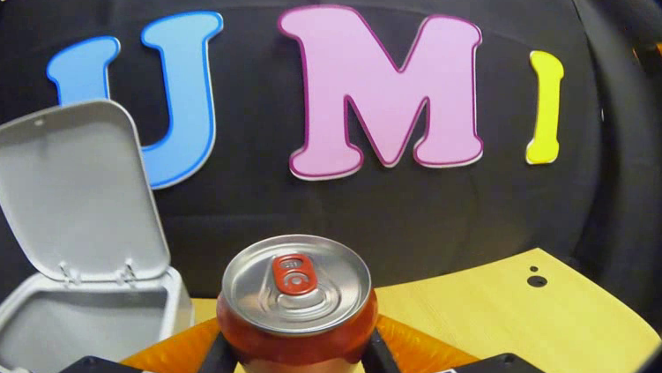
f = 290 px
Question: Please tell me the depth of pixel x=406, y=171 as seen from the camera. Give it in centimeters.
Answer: Maybe 48.3 centimeters.

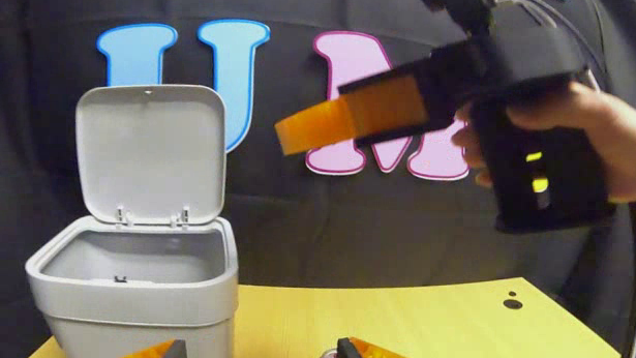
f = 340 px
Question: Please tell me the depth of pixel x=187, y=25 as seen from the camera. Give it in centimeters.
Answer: Maybe 52.2 centimeters.

